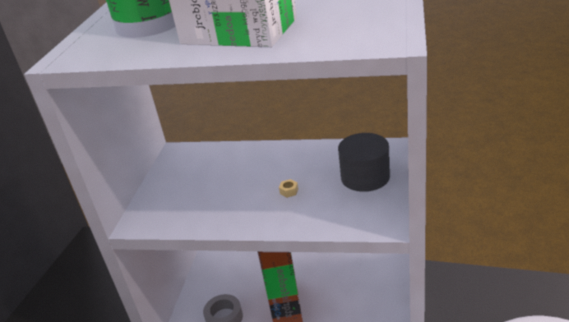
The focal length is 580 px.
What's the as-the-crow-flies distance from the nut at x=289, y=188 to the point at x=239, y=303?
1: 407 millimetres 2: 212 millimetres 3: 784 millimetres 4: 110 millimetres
2
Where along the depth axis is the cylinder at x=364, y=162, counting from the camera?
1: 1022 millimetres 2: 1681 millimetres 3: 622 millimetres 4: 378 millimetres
3
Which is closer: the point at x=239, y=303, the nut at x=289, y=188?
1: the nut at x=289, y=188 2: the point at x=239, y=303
1
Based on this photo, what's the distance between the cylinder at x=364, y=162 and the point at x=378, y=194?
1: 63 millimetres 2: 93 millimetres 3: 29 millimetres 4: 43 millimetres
4
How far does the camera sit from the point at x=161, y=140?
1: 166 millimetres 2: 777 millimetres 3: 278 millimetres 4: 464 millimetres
2
